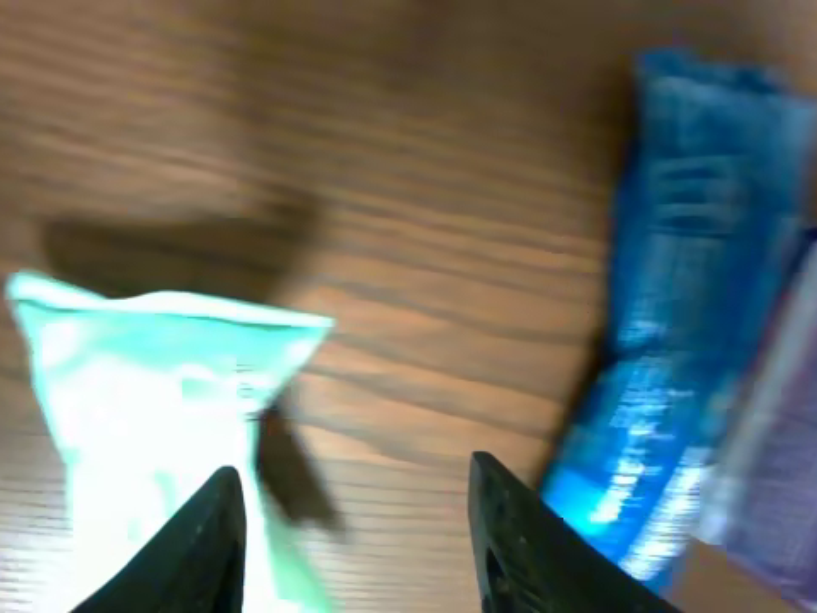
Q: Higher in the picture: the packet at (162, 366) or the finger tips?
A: the packet at (162, 366)
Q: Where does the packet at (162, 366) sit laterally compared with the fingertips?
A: left by 5.3 cm
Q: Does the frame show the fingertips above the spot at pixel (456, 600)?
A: yes
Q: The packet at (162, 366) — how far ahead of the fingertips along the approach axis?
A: 6.9 cm
